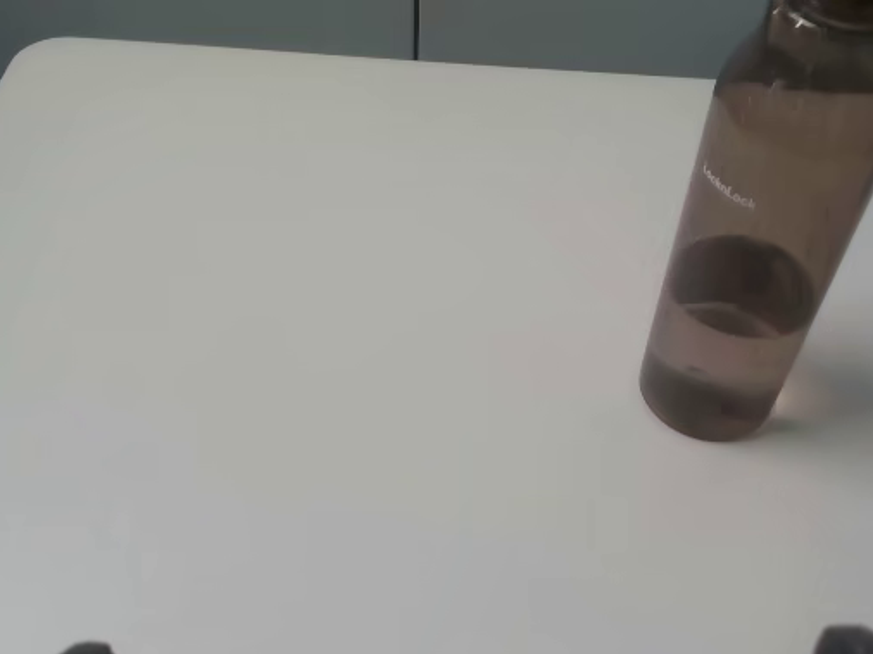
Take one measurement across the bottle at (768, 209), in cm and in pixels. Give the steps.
Real size ≈ 6.0 cm
Edge pixels: (688, 186), (852, 233)
Apparent size = √((852 - 688)² + (233 - 186)²) = 171 px
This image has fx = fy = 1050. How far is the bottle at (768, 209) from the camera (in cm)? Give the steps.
Depth = focal length × real size / apparent size = 1050 × 6.0 / 171 = 36.8 cm
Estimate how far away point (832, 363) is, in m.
0.498
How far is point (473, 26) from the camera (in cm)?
74.8
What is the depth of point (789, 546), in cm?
43.0
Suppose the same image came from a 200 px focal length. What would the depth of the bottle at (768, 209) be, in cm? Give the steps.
Depth = focal length × real size / apparent size = 200 × 6.0 / 171 = 7.0 cm
